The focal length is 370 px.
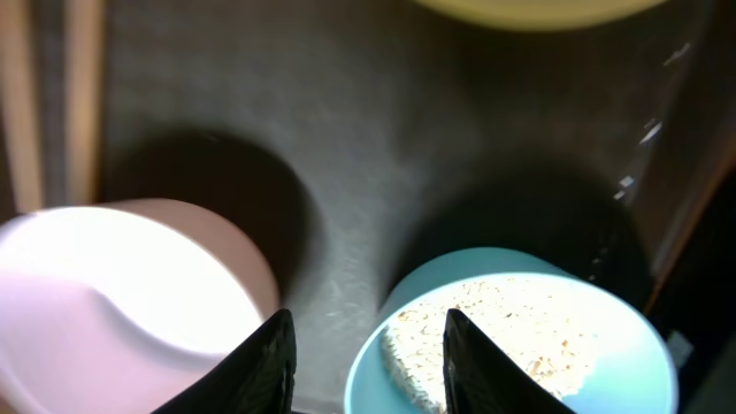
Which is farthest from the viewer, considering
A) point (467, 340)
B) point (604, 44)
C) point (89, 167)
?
point (89, 167)

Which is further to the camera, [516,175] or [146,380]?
[146,380]

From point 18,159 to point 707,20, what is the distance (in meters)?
0.292

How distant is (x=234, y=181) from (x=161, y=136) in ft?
0.122

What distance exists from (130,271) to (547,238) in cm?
19.4

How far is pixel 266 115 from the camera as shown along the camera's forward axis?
0.522 feet

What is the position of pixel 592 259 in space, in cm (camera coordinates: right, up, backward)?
(10.3, -2.4, -16.7)

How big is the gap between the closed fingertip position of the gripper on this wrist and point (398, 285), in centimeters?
8.2

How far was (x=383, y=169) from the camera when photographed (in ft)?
0.533

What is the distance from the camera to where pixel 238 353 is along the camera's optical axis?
7.0cm

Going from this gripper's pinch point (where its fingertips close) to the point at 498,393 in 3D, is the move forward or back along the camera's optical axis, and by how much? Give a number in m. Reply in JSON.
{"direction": "back", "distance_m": 0.030}

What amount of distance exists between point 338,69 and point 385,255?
0.084 meters

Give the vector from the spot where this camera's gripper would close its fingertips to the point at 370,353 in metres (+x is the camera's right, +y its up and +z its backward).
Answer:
(0.003, -0.036, -0.082)

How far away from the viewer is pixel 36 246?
0.140 metres

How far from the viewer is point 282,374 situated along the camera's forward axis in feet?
0.281

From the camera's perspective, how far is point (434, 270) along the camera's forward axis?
16.3 centimetres

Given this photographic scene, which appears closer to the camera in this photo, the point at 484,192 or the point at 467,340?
the point at 467,340

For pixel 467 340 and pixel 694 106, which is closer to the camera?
pixel 467 340

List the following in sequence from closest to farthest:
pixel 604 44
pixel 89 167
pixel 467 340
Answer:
pixel 467 340 → pixel 604 44 → pixel 89 167

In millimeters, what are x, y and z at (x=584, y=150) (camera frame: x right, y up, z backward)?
(91, 23, -154)

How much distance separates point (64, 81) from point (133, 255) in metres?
0.081

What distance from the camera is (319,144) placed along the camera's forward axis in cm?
16.1

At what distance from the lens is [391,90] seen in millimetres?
152

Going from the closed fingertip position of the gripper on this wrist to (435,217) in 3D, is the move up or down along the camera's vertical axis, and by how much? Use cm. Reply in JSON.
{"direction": "up", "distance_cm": 2.9}

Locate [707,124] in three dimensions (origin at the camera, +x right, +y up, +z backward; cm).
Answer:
(13.3, 3.1, -14.3)

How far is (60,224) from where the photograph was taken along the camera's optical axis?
0.443 ft

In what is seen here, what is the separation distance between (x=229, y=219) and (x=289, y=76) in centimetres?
7.1
